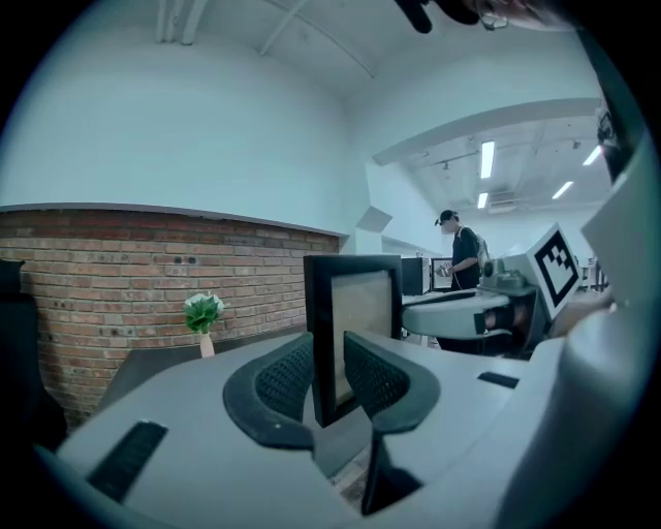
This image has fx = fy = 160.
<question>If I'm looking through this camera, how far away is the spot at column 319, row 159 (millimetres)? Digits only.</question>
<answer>1098</answer>
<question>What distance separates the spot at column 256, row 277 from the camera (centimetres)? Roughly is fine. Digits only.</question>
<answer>89</answer>
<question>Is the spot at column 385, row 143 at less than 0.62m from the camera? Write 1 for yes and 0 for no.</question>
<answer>0</answer>
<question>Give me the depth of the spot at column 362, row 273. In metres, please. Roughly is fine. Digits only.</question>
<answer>0.12</answer>
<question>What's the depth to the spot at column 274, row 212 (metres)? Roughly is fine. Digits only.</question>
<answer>0.84</answer>
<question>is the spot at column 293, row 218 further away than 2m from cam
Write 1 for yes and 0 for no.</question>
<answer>0</answer>
